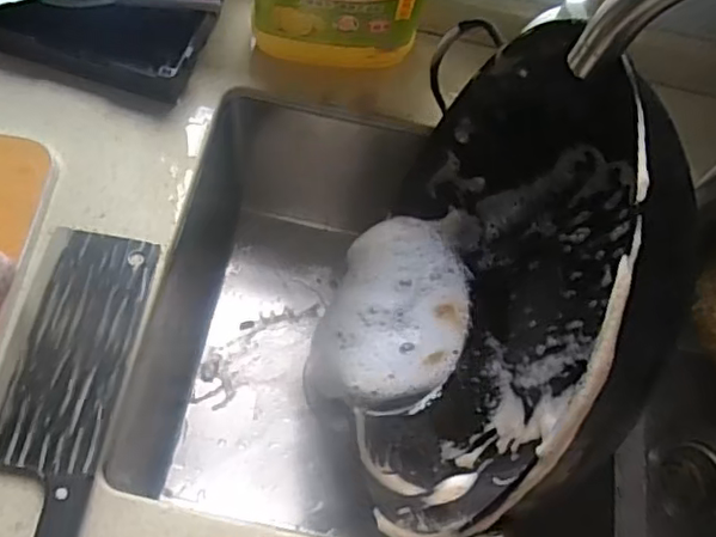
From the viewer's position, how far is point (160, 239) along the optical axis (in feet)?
1.862

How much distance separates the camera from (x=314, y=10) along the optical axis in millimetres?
579

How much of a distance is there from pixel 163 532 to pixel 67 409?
10.8 cm

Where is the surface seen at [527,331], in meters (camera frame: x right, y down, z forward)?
(0.133, 0.049, 0.580)

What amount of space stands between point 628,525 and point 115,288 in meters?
0.418

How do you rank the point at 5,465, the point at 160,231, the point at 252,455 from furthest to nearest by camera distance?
1. the point at 252,455
2. the point at 160,231
3. the point at 5,465

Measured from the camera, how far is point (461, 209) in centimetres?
64.4

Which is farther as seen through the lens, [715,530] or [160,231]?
[715,530]

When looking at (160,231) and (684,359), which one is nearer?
(160,231)

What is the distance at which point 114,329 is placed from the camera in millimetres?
528

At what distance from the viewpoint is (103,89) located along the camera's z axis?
0.615 m

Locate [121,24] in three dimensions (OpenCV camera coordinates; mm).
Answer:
(-209, -215, 603)

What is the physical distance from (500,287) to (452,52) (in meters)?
0.210

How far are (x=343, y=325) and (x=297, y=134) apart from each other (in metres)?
0.292

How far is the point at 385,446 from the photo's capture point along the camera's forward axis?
571mm

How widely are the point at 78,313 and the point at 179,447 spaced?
0.237 m

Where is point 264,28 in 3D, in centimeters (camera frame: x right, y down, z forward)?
(-8.2, -21.2, 61.2)

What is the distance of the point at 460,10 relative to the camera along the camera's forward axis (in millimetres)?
655

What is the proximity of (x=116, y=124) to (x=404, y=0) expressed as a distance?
26.9 cm

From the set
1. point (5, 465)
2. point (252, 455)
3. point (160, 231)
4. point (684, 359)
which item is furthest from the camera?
point (684, 359)

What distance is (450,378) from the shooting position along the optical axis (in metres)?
0.608

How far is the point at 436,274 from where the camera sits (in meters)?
0.637
